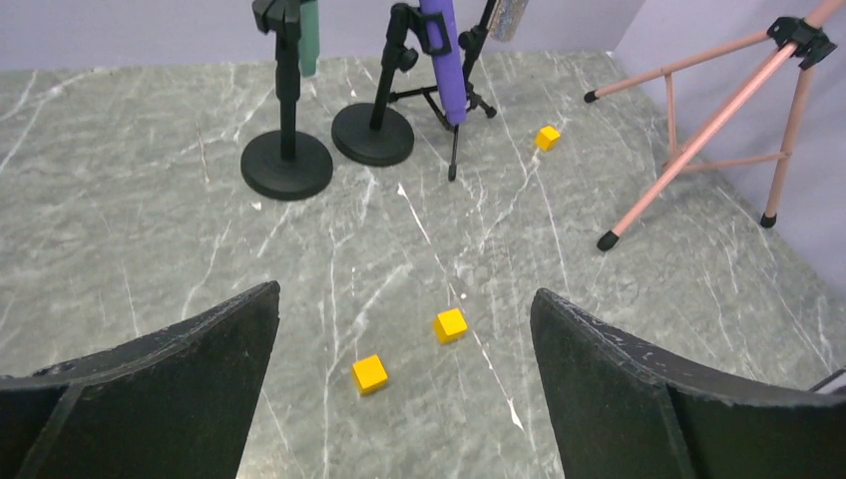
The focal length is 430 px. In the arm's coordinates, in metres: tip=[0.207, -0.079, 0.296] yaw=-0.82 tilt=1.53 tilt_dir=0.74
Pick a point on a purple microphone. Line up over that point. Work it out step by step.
Purple microphone: pixel (445, 62)
Where the gripper would land: (337, 454)
Error right in the image ≈ 0.061 m
Error up in the image ≈ 0.372 m
Image right, in the arm's axes = (cos(yaw), sin(yaw)) = (cos(-0.82), sin(-0.82)) = (0.682, -0.731)
Image up, in the arm's axes = (-sin(yaw), cos(yaw)) = (0.731, 0.682)
Move = error right * image right + error up * image up = 0.061 * (0.682, -0.731) + 0.372 * (0.731, 0.682) = (0.314, 0.209) m
Goal = tip + move = (0.207, -0.079) + (0.314, 0.209) = (0.521, 0.130) m
Distance to move = sqrt(0.314^2 + 0.209^2) = 0.377 m
Lined up to begin with (within 0.02 m)? 0.377 >= 0.02, so no
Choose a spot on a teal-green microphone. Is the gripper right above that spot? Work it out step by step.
Teal-green microphone: pixel (309, 59)
Where the gripper would land: (337, 454)
Error right in the image ≈ -0.087 m
Error up in the image ≈ 0.376 m
Image right, in the arm's axes = (cos(yaw), sin(yaw)) = (cos(-0.82), sin(-0.82)) = (0.682, -0.731)
Image up, in the arm's axes = (-sin(yaw), cos(yaw)) = (0.731, 0.682)
Move = error right * image right + error up * image up = -0.087 * (0.682, -0.731) + 0.376 * (0.731, 0.682) = (0.216, 0.320) m
Goal = tip + move = (0.207, -0.079) + (0.216, 0.320) = (0.423, 0.241) m
Distance to move = sqrt(0.216^2 + 0.320^2) = 0.386 m
Lined up (within 0.02 m)? 0.386 >= 0.02, so no
